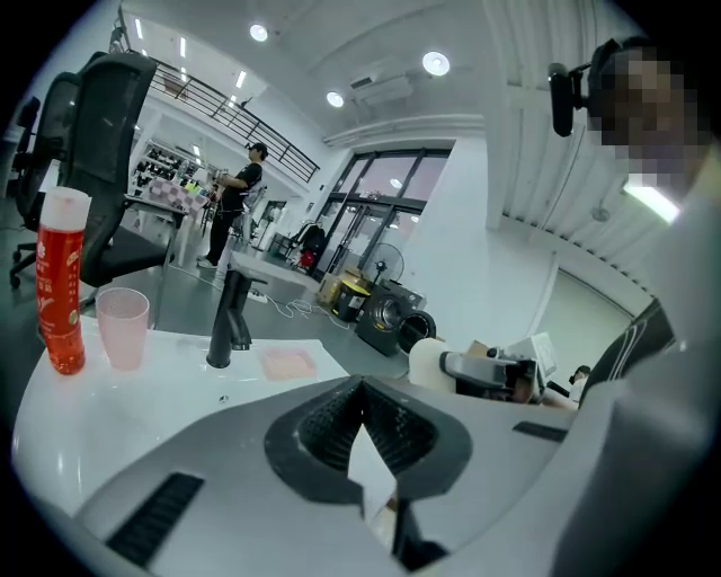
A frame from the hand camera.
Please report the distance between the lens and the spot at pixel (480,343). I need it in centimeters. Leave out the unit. 199.1
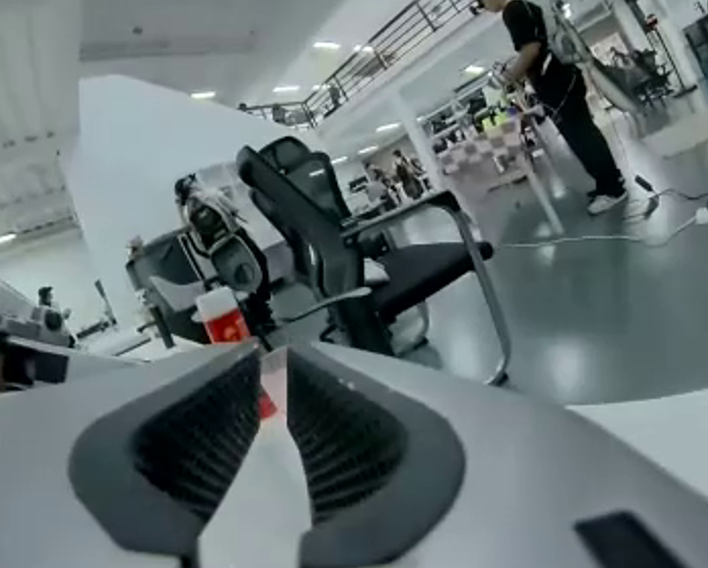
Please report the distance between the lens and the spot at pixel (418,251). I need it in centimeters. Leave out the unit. 122.8
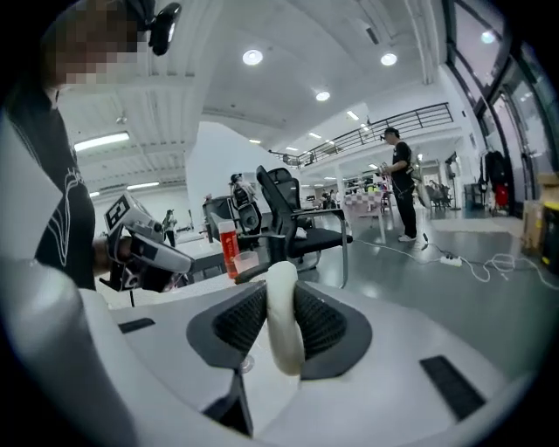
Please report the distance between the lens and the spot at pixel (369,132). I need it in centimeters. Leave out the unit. 441.0
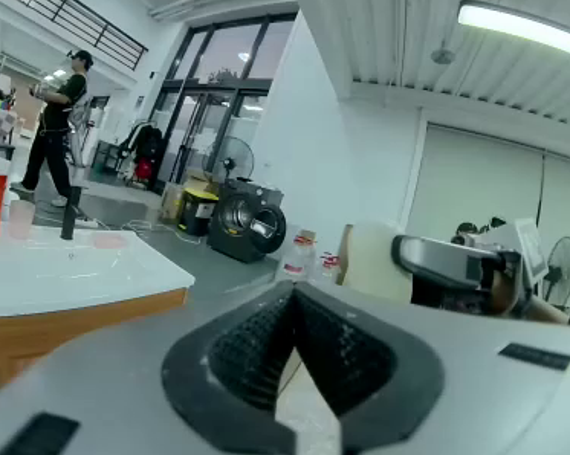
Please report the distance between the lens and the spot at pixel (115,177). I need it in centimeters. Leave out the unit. 425.0
